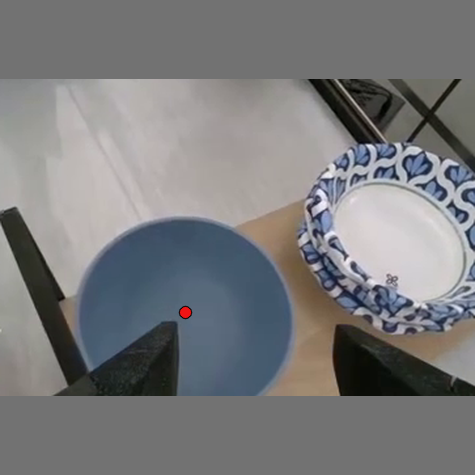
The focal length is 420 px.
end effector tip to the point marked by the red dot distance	0.219 m
